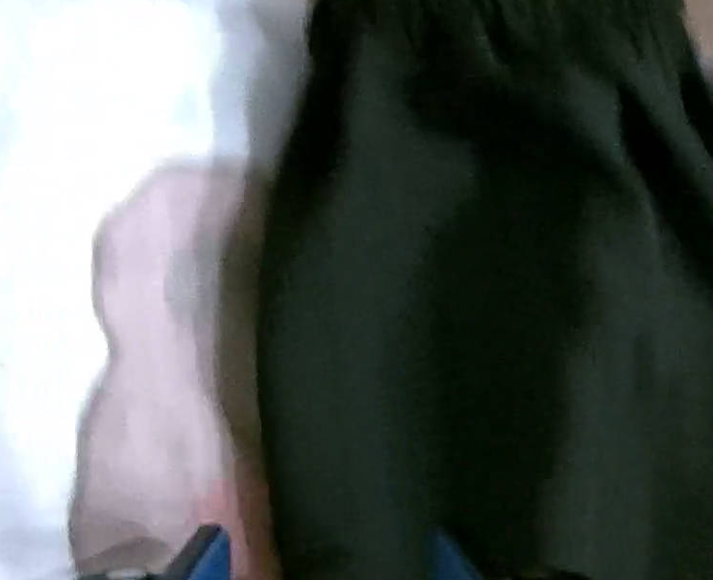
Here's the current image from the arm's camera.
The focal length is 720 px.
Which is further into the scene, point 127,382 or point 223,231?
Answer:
point 223,231
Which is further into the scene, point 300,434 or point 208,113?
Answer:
point 208,113
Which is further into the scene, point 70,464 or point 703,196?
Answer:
point 703,196
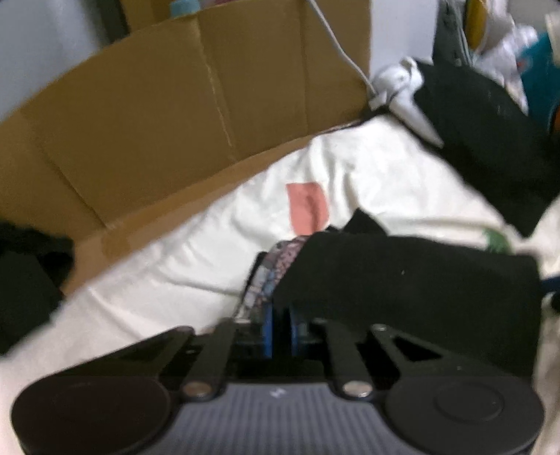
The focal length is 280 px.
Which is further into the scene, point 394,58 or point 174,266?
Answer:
point 394,58
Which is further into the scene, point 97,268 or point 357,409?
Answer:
point 97,268
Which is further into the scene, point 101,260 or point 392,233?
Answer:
point 101,260
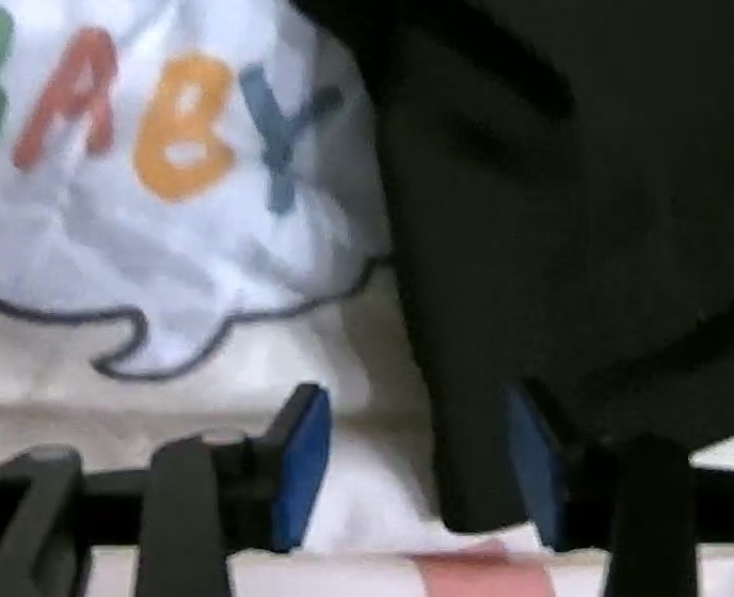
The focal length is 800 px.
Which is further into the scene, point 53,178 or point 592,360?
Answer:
point 592,360
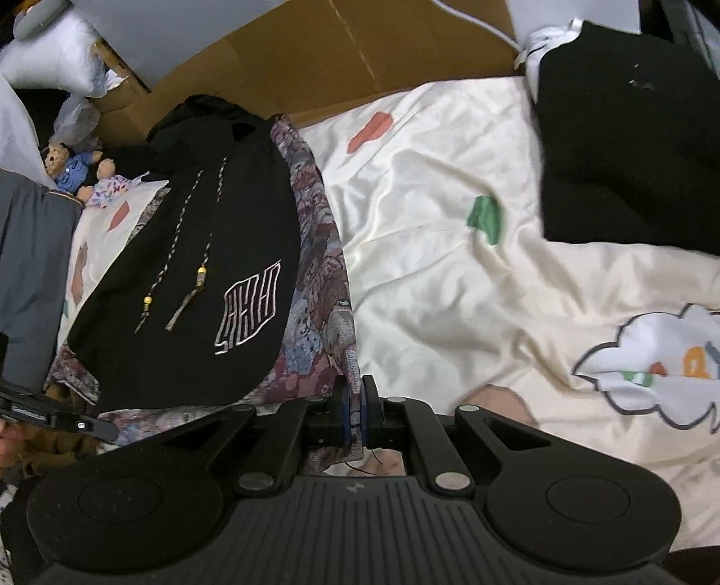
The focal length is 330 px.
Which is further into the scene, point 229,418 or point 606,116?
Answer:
point 606,116
